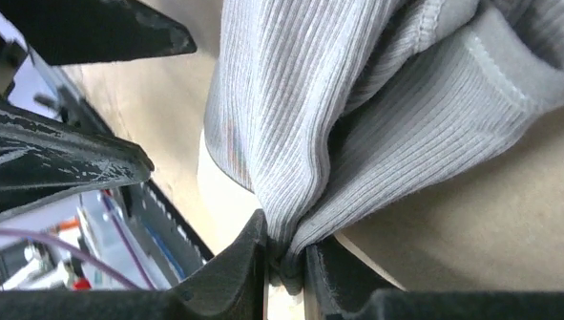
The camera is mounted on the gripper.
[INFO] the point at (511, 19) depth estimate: 6.9 cm.
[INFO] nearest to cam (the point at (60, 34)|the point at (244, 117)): The point at (244, 117).
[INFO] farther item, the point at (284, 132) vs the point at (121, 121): The point at (121, 121).
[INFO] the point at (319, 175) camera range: 9.3 cm.
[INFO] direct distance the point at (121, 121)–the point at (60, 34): 18.6 cm.
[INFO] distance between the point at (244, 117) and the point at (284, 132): 1.9 cm.
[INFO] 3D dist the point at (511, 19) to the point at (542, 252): 5.2 cm.
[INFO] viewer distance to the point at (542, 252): 8.9 cm.
